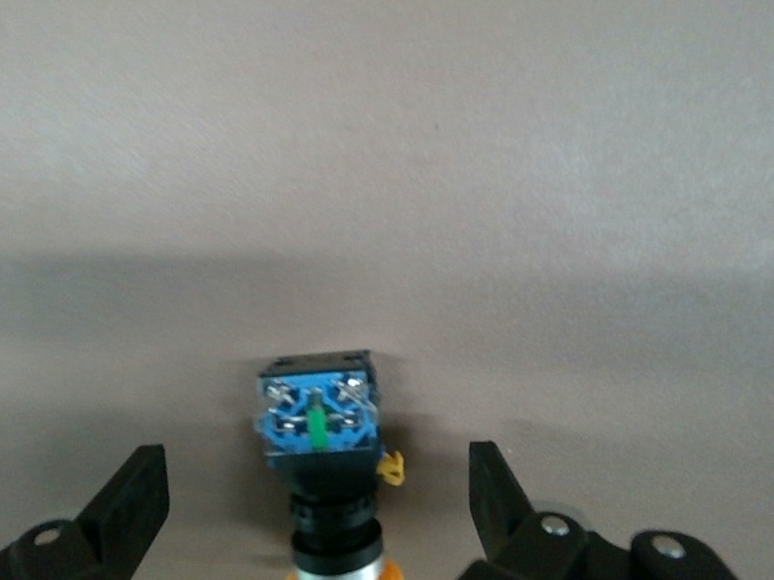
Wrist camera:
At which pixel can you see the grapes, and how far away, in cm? I can't spot any grapes.
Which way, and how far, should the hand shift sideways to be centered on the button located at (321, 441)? Right: 0.2 centimetres
